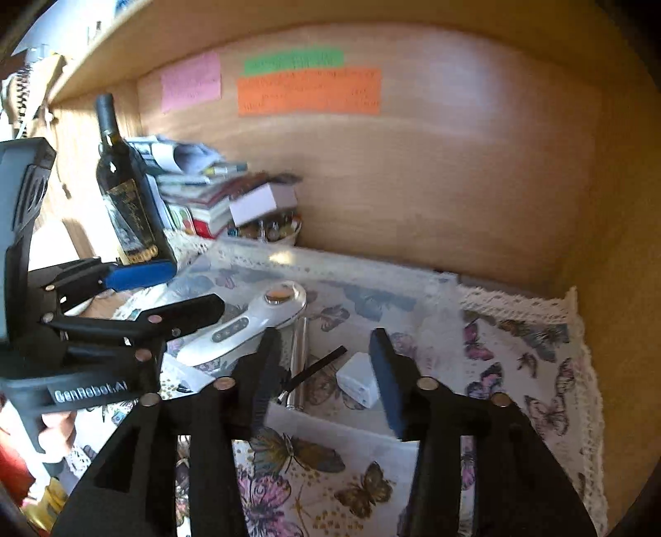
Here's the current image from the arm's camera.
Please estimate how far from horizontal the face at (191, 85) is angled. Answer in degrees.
89°
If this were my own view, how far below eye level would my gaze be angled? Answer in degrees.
38°
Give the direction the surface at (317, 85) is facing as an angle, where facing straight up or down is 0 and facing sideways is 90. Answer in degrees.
89°
